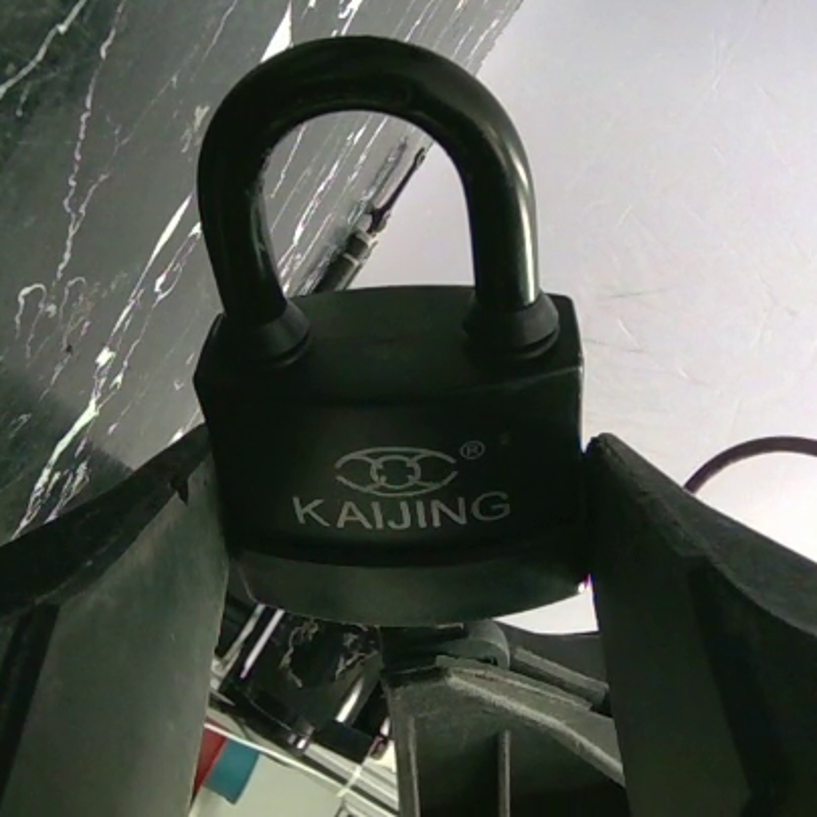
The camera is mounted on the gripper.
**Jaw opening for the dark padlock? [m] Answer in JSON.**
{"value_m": 0.049}

